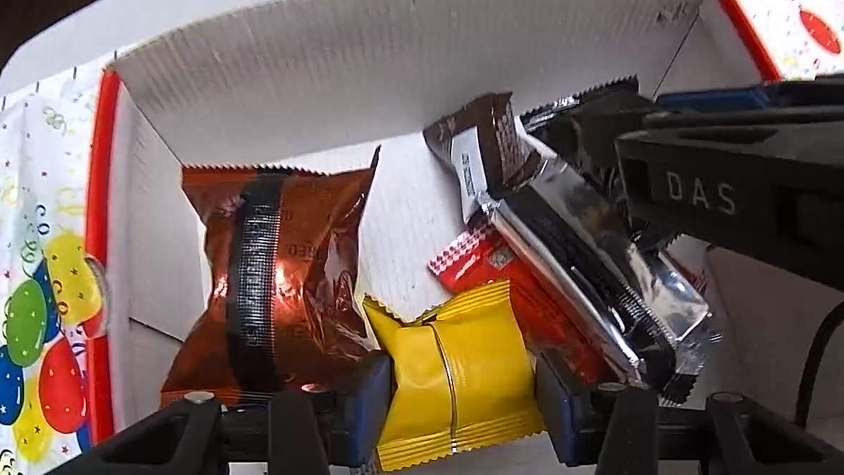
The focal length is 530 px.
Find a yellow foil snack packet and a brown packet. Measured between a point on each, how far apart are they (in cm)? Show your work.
Yellow foil snack packet: at (462, 370), depth ~ 14.0 cm
Brown packet: at (474, 141), depth ~ 24.7 cm
Gap across the image ~ 8.0 cm
Depth gap = 24.7 - 14.0 = 10.7 cm
Straight-line distance = sqrt(gap across the image**2 + depth gap**2) = sqrt(8.0**2 + 10.7**2) = 13.4 cm
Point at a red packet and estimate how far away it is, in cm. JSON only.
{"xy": [478, 257], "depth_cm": 25.3}
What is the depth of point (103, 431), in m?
0.131
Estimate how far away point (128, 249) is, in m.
0.175
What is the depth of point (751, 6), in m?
0.348
